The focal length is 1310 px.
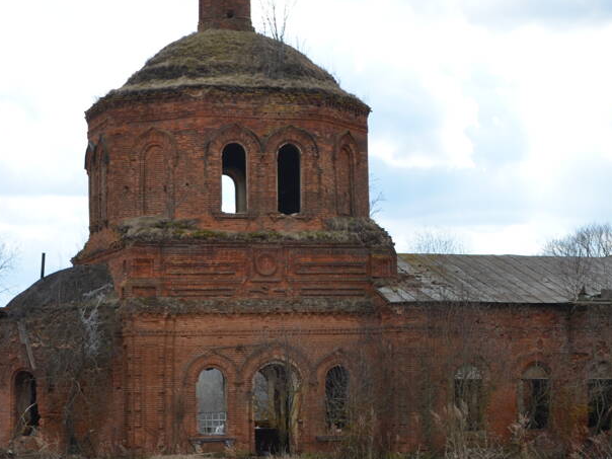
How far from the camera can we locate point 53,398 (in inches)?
1052

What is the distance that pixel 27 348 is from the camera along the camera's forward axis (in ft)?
88.9

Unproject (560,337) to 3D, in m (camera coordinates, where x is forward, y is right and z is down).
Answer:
(28.80, 5.68, 2.41)

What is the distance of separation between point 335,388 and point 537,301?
4930 millimetres

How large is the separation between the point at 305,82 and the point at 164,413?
8010mm

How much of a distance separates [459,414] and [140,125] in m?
10.00

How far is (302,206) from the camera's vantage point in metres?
28.6

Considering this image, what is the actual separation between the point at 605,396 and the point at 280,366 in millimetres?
7508

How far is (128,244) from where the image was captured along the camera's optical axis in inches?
1070

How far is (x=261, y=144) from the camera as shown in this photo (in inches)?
1124

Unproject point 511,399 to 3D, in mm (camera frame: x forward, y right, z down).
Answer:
(28259, 4481, 3720)

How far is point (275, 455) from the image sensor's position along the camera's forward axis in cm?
2678

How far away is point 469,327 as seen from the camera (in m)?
27.6

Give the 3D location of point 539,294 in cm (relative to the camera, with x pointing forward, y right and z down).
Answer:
(2919, 526, 146)

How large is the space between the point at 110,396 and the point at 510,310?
8.75m

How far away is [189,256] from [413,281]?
5002mm

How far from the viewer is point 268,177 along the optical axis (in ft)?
93.2

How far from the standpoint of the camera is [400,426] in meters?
27.0
